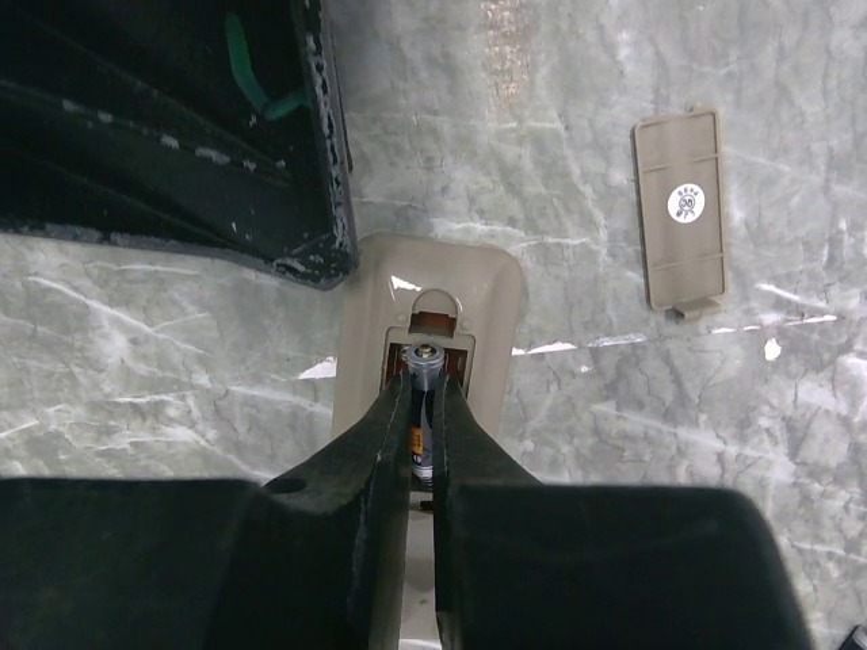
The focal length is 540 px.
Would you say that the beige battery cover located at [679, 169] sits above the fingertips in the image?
Yes.
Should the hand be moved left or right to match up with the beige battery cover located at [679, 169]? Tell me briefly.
Going by the photo, right.
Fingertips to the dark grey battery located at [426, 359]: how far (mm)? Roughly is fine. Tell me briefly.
roughly 12 millimetres
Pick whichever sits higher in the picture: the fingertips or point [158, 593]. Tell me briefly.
In the picture, the fingertips appear higher than point [158, 593].
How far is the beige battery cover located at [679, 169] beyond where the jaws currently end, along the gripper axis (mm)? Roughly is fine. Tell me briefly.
50 millimetres along the approach axis.
